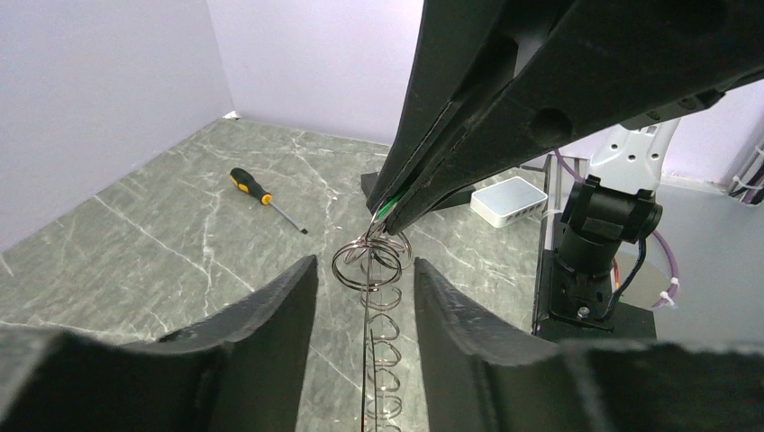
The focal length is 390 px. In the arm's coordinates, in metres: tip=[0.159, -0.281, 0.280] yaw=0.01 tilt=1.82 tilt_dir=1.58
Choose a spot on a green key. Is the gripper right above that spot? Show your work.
Green key: pixel (386, 210)
Spot straight below the gripper: below the image
Offset right in the image ~ 0.008 m
Offset up in the image ~ -0.003 m
Image right, in the arm's axes = (cos(yaw), sin(yaw)) = (cos(0.01), sin(0.01)) = (1.000, 0.010)
Image up, in the arm's axes = (-sin(yaw), cos(yaw)) = (-0.010, 1.000)
Move = offset right * image right + offset up * image up = 0.008 * (1.000, 0.010) + (-0.003) * (-0.010, 1.000) = (0.008, -0.003) m
Target = tip + move = (0.159, -0.281) + (0.008, -0.003) = (0.167, -0.284) m
Length of the move = sqrt(0.008**2 + (-0.003)**2) = 0.009 m
Lined up (within 0.02 m)? 0.009 < 0.02, so yes
